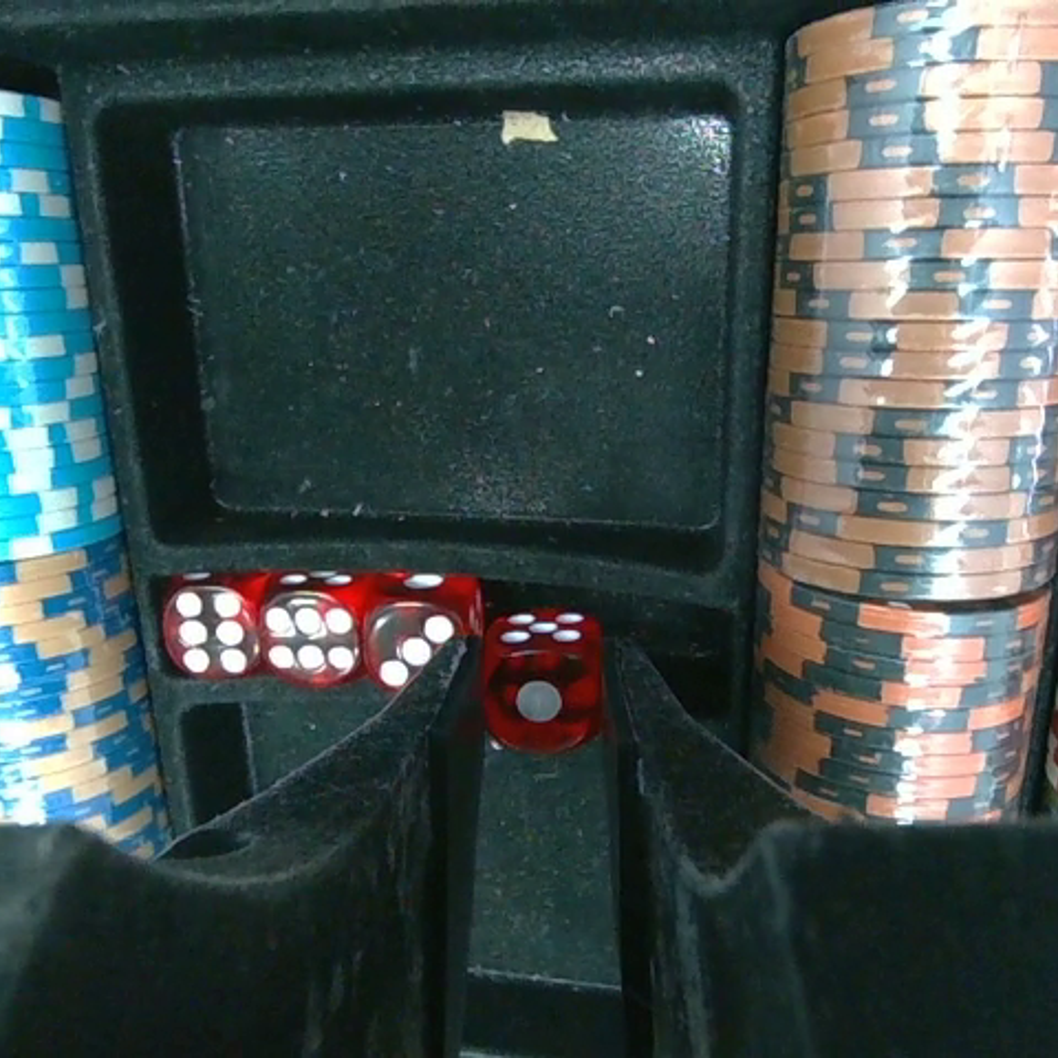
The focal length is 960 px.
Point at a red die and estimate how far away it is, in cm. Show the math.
Location: (541, 655)
Endpoints: (543, 611), (543, 752)
Apparent size = 752 - 611 = 141 px
Actual size ≈ 2.2 cm
Distance from the camera = focal length × actual size / apparent size = 960 × 2.2 / 141 = 15.0 cm
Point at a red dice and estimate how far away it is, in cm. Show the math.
Location: (424, 616)
Endpoints: (366, 631), (479, 631)
Apparent size = 479 - 366 = 113 px
Actual size ≈ 1.8 cm
Distance from the camera = focal length × actual size / apparent size = 960 × 1.8 / 113 = 15.3 cm
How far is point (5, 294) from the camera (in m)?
0.136
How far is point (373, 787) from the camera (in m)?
0.086
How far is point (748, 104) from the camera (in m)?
0.124
